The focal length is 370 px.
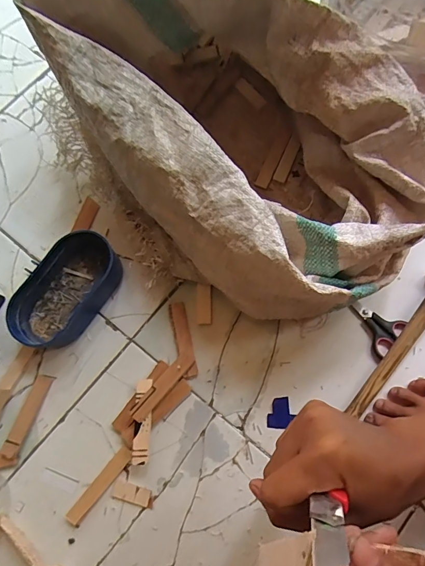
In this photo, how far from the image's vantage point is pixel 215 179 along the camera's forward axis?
1.279 ft

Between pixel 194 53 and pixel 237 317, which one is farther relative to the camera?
pixel 194 53

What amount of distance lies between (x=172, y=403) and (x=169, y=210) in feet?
0.771

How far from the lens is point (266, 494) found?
0.221 meters

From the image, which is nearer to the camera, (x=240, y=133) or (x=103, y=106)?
(x=103, y=106)

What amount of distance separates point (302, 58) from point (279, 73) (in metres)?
0.035

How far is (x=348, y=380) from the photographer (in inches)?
17.66

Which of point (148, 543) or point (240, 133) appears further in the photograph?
point (240, 133)

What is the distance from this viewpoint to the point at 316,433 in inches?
8.88

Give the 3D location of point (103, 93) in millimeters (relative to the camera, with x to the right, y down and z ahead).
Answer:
(-111, -198, 425)

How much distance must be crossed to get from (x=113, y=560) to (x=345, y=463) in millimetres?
358

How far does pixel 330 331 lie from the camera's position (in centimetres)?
47.1

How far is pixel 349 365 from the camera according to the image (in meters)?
0.456

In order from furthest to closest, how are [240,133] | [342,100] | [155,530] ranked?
[240,133]
[155,530]
[342,100]

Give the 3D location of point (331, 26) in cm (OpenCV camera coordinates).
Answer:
(12.4, -26.1, 38.5)

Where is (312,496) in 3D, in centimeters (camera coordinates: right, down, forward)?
(6.0, 12.8, 21.0)

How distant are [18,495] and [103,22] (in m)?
0.540

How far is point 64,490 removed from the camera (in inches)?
18.10

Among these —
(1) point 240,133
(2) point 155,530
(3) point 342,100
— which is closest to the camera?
(3) point 342,100

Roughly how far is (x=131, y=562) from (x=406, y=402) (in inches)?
14.62

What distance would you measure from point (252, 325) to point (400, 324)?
193mm

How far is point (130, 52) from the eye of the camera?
1.477ft

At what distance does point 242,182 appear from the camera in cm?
37.8
